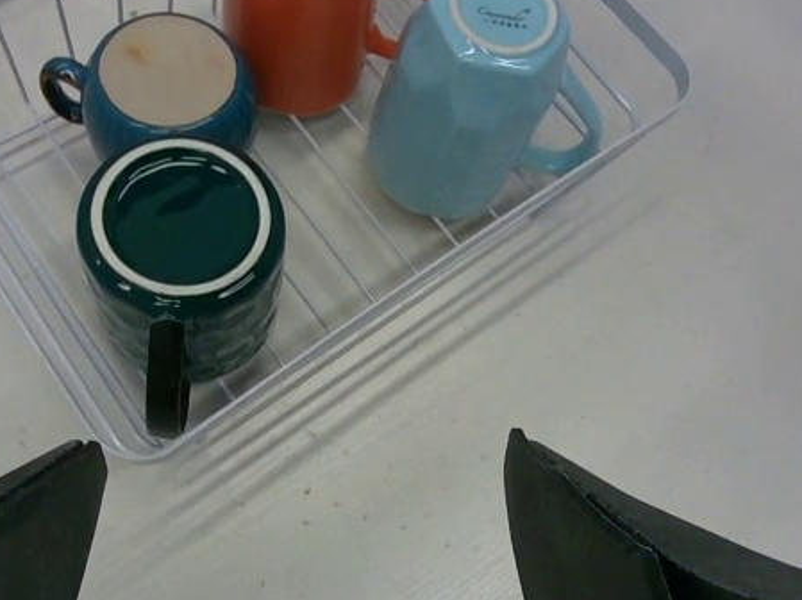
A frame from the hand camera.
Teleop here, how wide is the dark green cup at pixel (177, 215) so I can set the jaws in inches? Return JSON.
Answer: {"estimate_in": 3.2}
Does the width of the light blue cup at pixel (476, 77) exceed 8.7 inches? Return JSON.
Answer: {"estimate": false}
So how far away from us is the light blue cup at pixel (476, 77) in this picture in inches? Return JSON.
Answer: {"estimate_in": 11.4}
